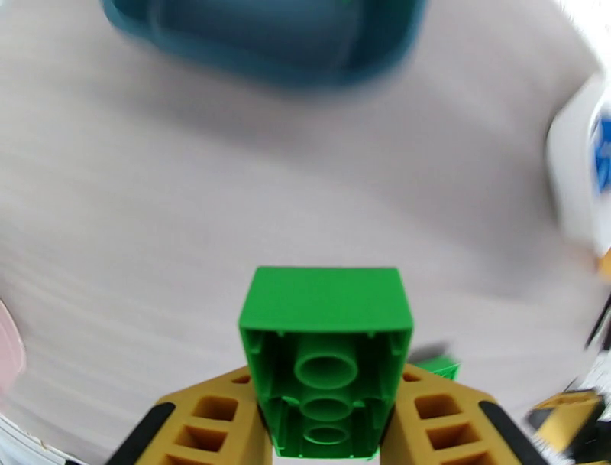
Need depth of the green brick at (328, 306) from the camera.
~5.9 cm

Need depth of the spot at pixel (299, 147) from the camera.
~19.4 cm

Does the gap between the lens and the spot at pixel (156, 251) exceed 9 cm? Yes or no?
yes

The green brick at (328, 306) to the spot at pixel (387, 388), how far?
~2.4 cm

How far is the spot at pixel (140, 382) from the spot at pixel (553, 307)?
~46.3 cm

